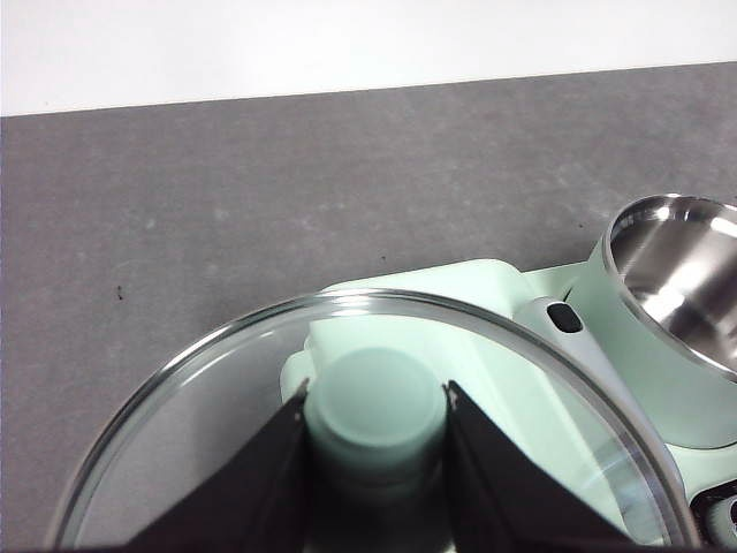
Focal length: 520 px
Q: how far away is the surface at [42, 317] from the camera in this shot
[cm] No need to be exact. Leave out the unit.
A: 41
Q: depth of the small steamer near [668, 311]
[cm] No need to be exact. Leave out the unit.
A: 42
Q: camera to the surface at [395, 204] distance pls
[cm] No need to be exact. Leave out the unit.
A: 55
